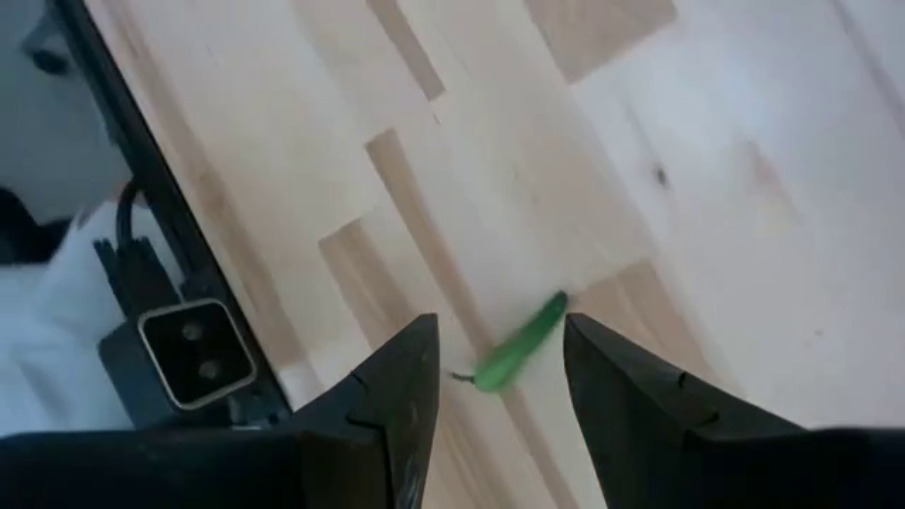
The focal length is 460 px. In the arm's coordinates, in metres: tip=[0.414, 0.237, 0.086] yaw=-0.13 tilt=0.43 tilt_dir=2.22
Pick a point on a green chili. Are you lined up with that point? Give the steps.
Green chili: at (516, 347)
Spot straight below the gripper: (548, 293)
Offset right in the picture ≈ -0.012 m
Offset up in the picture ≈ -0.023 m
Picture right, in the arm's axes = (cos(yaw), sin(yaw)) = (cos(-0.13), sin(-0.13)) = (0.992, -0.130)
Picture up, in the arm's axes = (-sin(yaw), cos(yaw)) = (0.130, 0.992)
Move = offset right × picture right + offset up × picture up = -0.012 × (0.992, -0.130) + (-0.023) × (0.130, 0.992) = (-0.015, -0.021) m
Goal = tip + move = (0.414, 0.237) + (-0.015, -0.021) = (0.399, 0.216) m
Distance to move = √((-0.015)² + (-0.021)²) = 0.026 m
Lined up (within 0.02 m)? 0.026 ≥ 0.02, so no
